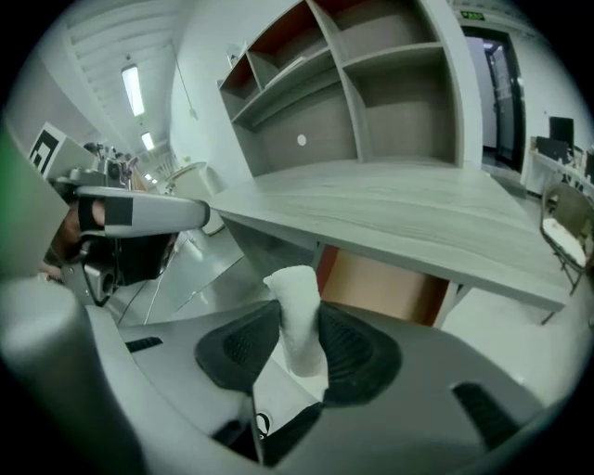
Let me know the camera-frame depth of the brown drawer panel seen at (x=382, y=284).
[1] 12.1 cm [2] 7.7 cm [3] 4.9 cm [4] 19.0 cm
[4]
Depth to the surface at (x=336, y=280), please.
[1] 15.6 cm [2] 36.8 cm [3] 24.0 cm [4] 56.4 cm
[3]
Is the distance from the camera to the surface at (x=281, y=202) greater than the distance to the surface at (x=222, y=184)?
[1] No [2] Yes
[1]
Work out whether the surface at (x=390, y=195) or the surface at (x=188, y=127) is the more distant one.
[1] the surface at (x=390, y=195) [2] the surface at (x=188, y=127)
[2]
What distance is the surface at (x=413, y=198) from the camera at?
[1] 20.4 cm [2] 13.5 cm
[2]
